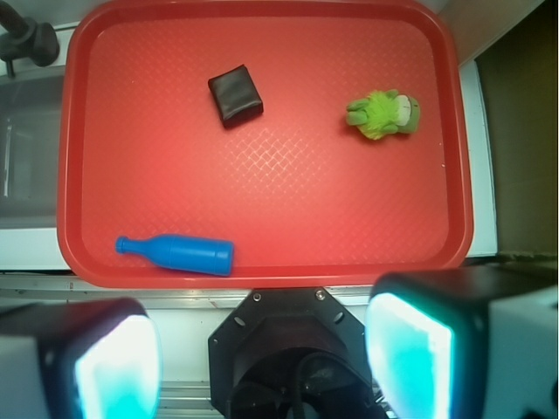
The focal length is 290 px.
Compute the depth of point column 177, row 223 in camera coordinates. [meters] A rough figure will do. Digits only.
0.29
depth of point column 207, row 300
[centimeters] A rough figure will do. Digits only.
29
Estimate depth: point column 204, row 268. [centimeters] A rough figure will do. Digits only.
27
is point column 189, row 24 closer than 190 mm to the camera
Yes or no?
No
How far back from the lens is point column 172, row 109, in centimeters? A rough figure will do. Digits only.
30
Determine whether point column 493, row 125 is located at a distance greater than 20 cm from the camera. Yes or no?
Yes
